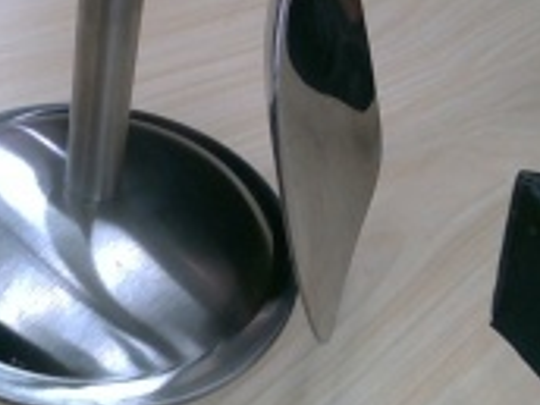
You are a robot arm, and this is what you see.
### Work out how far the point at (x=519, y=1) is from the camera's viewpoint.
It's roughly 497 millimetres from the lens.

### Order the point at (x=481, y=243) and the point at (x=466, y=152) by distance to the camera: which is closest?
The point at (x=481, y=243) is closer to the camera.

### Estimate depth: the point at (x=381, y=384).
Looks like 219 millimetres.

